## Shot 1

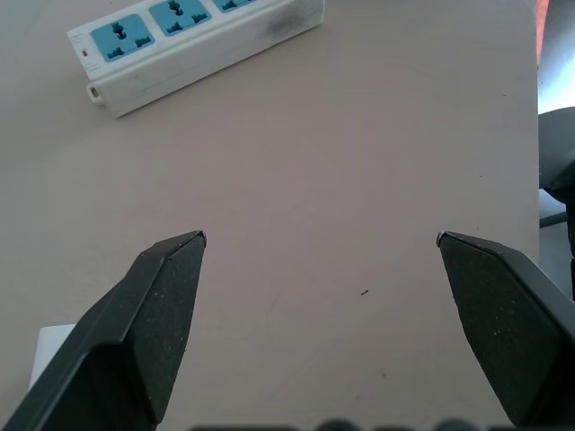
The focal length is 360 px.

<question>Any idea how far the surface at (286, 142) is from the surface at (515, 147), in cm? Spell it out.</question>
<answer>Fifteen centimetres.</answer>
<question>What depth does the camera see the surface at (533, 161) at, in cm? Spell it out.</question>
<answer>Twenty-three centimetres.</answer>
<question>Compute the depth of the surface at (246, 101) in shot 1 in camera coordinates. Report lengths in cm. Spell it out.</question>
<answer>Twenty-five centimetres.</answer>
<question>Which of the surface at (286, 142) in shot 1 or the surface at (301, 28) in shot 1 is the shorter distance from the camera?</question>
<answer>The surface at (286, 142) in shot 1.</answer>
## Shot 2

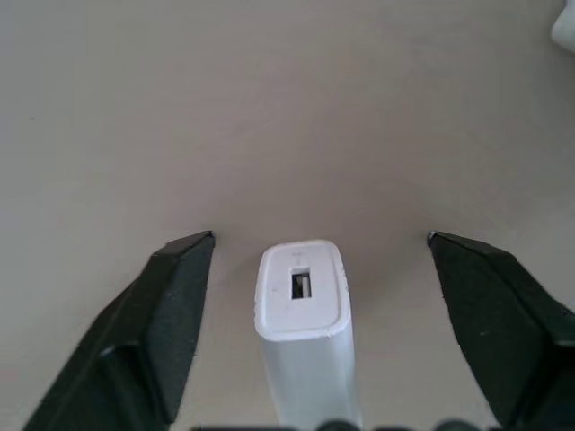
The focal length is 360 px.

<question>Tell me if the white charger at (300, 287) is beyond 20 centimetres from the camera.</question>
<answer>No.</answer>
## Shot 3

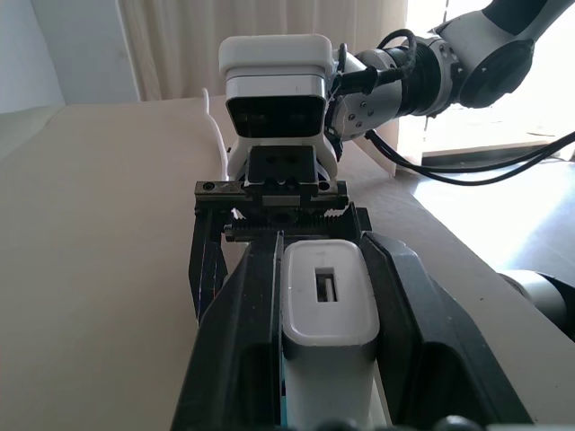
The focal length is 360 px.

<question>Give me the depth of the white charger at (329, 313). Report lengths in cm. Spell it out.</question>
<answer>Eight centimetres.</answer>
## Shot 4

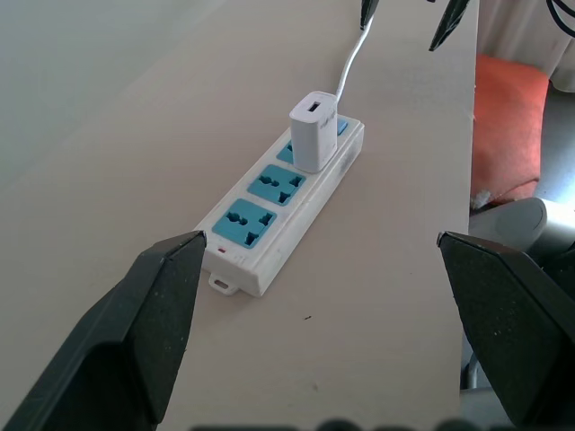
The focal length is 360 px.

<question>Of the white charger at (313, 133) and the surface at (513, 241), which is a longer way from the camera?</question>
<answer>The surface at (513, 241).</answer>
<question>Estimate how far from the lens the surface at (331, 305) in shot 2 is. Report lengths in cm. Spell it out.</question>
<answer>Eight centimetres.</answer>
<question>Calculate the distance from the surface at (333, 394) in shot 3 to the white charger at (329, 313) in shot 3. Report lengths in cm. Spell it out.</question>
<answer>Two centimetres.</answer>
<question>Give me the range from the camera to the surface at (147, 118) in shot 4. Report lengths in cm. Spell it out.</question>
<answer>Thirty-nine centimetres.</answer>
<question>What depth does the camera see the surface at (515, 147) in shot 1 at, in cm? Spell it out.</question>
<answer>Twenty-three centimetres.</answer>
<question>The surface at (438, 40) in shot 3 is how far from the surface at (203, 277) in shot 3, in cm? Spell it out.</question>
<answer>Twenty-six centimetres.</answer>
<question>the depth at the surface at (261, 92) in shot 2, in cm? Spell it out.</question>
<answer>Nine centimetres.</answer>
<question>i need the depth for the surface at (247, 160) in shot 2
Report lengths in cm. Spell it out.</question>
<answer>Ten centimetres.</answer>
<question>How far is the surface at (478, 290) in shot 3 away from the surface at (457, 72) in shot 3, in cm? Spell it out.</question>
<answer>Eighteen centimetres.</answer>
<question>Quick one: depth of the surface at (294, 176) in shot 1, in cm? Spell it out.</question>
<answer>Twenty-two centimetres.</answer>
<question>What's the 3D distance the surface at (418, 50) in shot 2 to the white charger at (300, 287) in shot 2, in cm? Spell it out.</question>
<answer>Seven centimetres.</answer>
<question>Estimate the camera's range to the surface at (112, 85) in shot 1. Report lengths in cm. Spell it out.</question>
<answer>Twenty-three centimetres.</answer>
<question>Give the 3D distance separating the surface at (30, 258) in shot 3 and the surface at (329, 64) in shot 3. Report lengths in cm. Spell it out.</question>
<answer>Twenty-four centimetres.</answer>
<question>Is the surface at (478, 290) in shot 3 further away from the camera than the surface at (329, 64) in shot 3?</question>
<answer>Yes.</answer>
